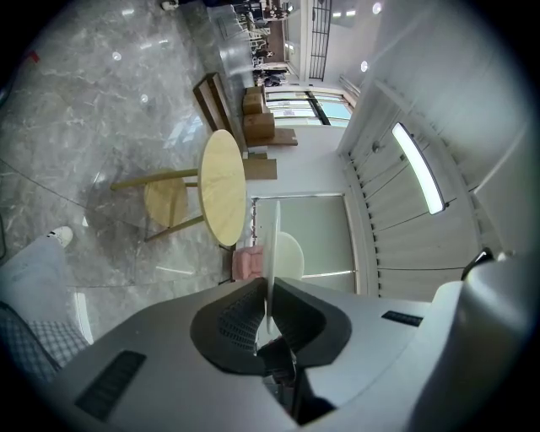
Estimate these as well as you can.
Operator: Tell me the distance between the camera and the spot at (226, 250).
A: 1.11 m
B: 4.09 m
C: 2.13 m
Robot: C
Operator: Compare the depth of the spot at (324, 283) and the spot at (236, 225); which is closer to the camera?
A: the spot at (236, 225)
B: the spot at (324, 283)
Robot: A
Operator: How far into the scene is the spot at (375, 288), counting from the camera?
A: 1.81 m
B: 2.70 m
Robot: A
